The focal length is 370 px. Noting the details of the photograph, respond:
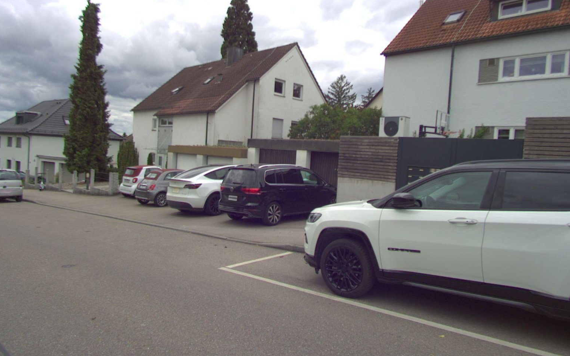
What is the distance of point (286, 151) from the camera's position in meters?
15.6

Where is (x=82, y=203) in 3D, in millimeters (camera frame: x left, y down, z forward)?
(9214, 1112, 16526)

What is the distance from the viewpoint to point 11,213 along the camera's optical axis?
42.2 feet

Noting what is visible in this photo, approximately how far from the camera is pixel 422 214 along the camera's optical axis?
3992 millimetres

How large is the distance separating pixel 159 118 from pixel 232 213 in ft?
66.1

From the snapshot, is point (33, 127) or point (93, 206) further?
point (33, 127)

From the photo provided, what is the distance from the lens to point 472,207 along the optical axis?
380 cm

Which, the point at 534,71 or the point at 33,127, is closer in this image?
the point at 534,71

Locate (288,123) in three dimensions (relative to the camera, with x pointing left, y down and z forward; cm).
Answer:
(-24, -373, 2606)

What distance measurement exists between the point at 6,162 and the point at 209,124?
122ft

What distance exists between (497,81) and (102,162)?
24.2 m

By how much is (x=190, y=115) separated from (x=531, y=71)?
62.8 feet

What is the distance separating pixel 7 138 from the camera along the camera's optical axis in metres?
44.7

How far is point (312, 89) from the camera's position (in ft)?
90.8

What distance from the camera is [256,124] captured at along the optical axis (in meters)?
23.9

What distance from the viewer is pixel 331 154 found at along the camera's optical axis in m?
14.2

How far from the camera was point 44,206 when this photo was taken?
16.1m

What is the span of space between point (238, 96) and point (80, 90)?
36.3 ft

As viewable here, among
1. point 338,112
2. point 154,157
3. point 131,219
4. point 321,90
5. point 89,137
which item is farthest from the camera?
point 154,157

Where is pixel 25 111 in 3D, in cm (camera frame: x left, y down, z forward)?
(3278, -823, 4498)

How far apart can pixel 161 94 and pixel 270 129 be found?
12.7m

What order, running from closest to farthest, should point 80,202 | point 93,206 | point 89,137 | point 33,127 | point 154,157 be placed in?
point 93,206, point 80,202, point 89,137, point 154,157, point 33,127
